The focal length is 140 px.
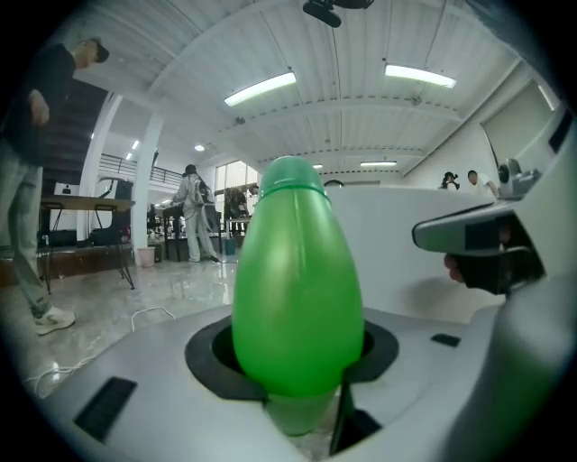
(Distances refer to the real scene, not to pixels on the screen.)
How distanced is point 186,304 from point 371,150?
5143 millimetres

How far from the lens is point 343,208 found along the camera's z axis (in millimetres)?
231

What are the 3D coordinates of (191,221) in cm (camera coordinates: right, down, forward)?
(-149.8, -15.1, 178.0)

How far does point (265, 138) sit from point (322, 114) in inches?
62.57

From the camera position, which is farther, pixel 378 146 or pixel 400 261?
pixel 378 146

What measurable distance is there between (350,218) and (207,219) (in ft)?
7.18

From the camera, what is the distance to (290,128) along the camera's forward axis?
111.30 inches

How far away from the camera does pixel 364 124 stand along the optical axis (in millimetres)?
2456

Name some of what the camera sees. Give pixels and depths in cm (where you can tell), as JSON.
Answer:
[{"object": "white ribbed ceiling", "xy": [361, 55]}, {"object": "cleaner bottle", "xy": [297, 279], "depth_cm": 5.6}]

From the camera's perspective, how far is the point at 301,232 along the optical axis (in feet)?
0.21

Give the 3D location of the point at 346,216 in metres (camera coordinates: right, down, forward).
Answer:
(0.098, -0.027, 0.230)

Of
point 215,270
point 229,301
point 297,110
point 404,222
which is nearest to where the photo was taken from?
point 404,222

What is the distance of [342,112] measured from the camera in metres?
2.21

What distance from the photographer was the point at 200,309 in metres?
0.68

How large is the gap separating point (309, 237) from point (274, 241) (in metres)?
0.02

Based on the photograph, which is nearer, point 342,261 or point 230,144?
point 342,261

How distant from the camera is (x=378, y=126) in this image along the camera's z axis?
96.55 inches

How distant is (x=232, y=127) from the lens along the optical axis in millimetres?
2608
